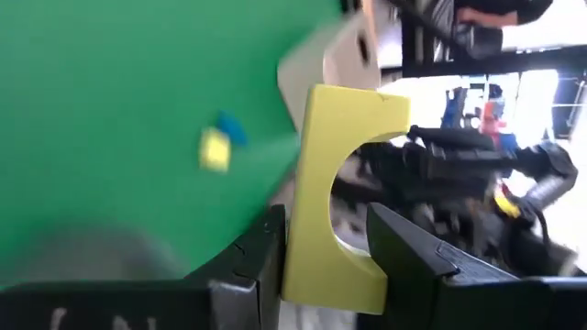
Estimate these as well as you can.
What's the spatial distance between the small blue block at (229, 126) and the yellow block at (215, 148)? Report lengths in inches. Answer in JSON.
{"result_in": 1.3}
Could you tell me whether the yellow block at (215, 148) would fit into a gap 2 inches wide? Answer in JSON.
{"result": true}
